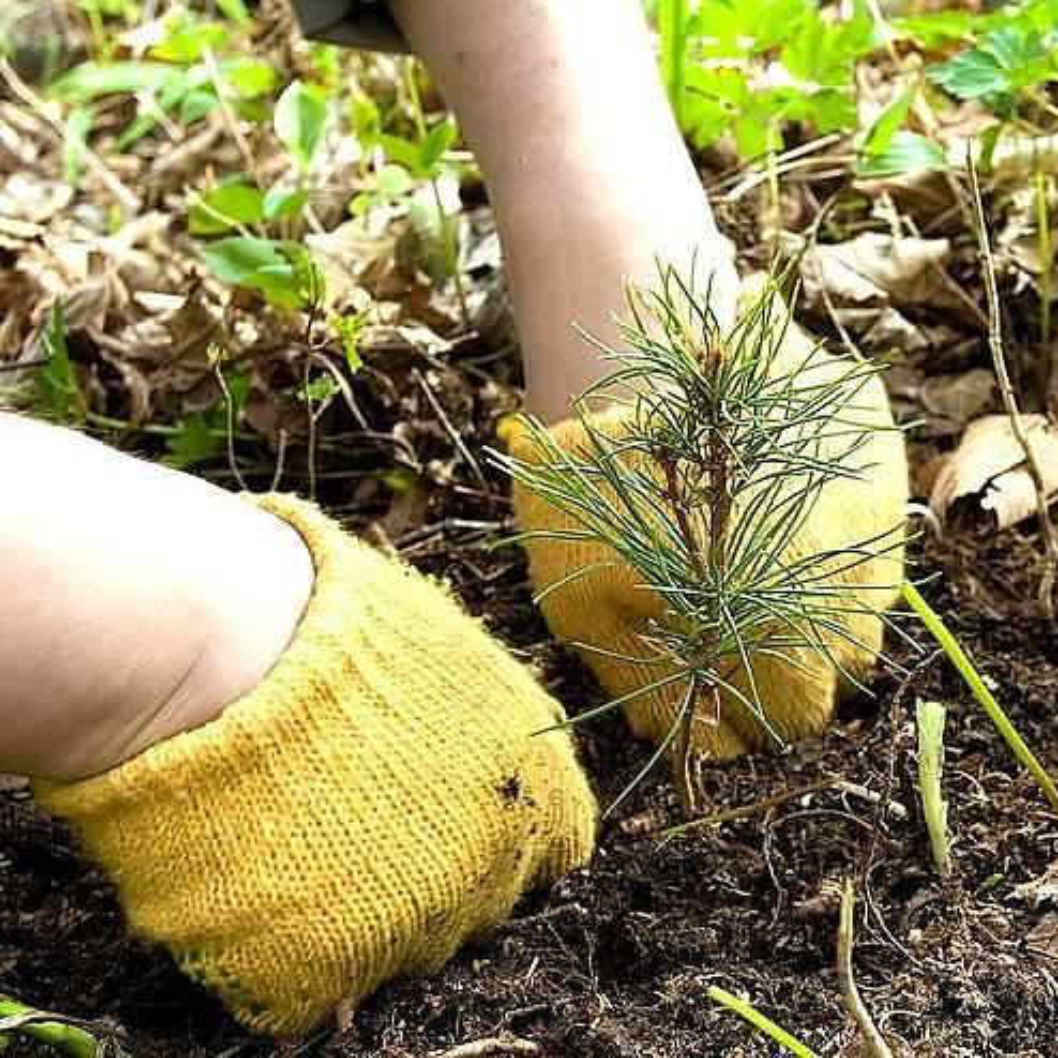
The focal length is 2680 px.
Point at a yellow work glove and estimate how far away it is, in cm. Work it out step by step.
Location: (341, 802)
Edge pixels: (148, 939), (521, 669)
Apparent span = √((521 - 148)² + (939 - 669)²) = 460 px
Physical span ≈ 12.3 cm
Distance = focal length × physical span / apparent span = 2680 × 12.3 / 460 = 71.7 cm
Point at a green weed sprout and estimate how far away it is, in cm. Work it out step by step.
Location: (709, 500)
Edge pixels: (692, 281), (697, 808)
Apparent span = √((697 - 692)² + (808 - 281)²) = 527 px
Physical span ≈ 13.8 cm
Distance = focal length × physical span / apparent span = 2680 × 13.8 / 527 = 70.2 cm
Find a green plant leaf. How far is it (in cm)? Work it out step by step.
Location: (114, 80)
Edge pixels: (50, 86), (180, 73)
Apparent span = √((180 - 50)² + (86 - 73)²) = 131 px
Physical span ≈ 5.8 cm
Distance = focal length × physical span / apparent span = 2680 × 5.8 / 131 = 118.7 cm
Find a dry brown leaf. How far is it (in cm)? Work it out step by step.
Location: (883, 275)
Edge pixels: (802, 268), (956, 285)
Apparent span = √((956 - 802)² + (285 - 268)²) = 155 px
Physical span ≈ 5.6 cm
Distance = focal length × physical span / apparent span = 2680 × 5.6 / 155 = 96.8 cm
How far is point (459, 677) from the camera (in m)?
0.75
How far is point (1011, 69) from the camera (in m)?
0.88
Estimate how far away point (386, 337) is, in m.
0.96
